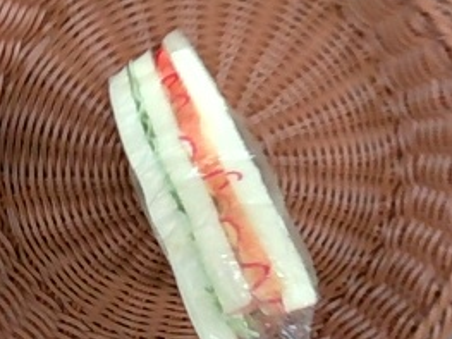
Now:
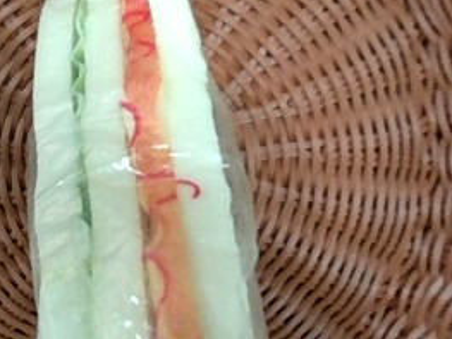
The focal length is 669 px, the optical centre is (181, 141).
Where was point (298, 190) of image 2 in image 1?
[304, 155]
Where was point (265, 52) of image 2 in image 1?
[256, 72]
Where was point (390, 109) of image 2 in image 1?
[349, 84]
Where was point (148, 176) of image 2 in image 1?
[209, 175]
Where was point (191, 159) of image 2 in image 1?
[231, 158]
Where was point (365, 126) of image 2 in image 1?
[336, 100]
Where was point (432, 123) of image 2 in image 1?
[380, 85]
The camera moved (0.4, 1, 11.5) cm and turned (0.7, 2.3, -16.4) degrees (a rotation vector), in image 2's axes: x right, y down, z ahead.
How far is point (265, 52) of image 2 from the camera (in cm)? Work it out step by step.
Match in image 1: (256, 72)
Lens distortion: small
Corrected for the turn = (256, 72) rotated by (-0.7, -2.3, 16.4) degrees = (244, 100)
Shift in y = 100 - 52 = 48 px
Pixels from centre = 100 - 141 = -41 px
Depth = (focal length × move down - pixels from centre × move ahead) / shift = (669 × 1 - (-41) × 11.5) / 48 = (669 - (-471.5)) / 48 = 1140.5 / 48 = 23.8 cm
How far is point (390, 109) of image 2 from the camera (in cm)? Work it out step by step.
Match in image 1: (349, 84)
Lens distortion: small
Corrected for the turn = (349, 84) rotated by (-0.7, -2.3, 16.4) degrees = (329, 138)
Shift in x = 329 - 390 = -61 px
Pixels from centre = 329 - 181 = 148 px
Depth = (focal length × move right - pixels from centre × move ahead) / shift = (669 × 0.4 - 148 × 11.5) / (-61) = (267.6 - 1702) / (-61) = -1434.4 / (-61) = 23.5 cm
